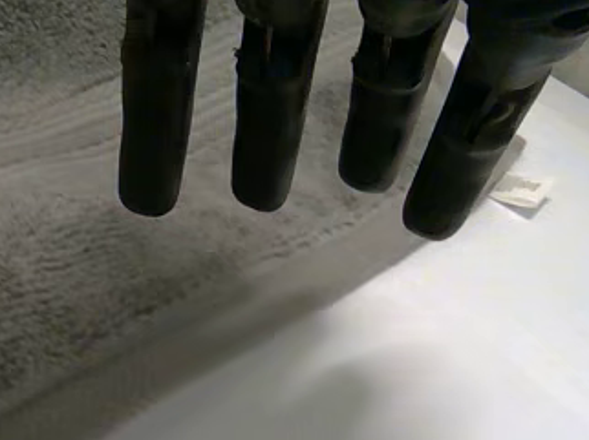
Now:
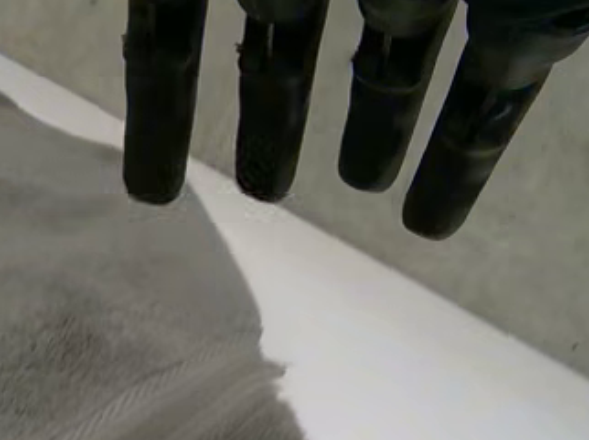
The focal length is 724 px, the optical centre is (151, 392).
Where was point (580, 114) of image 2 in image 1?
out of view
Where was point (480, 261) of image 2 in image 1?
out of view
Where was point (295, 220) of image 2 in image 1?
out of view
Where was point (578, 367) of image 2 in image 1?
out of view
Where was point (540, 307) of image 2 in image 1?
out of view
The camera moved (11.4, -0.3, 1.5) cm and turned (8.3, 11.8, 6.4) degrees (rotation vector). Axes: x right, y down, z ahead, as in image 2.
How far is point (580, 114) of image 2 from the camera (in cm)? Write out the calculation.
Match in image 1: out of view, so can't triangulate
Depth ~ 57.2 cm
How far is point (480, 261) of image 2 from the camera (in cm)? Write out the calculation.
Match in image 1: out of view, so can't triangulate
Depth ~ 63.8 cm
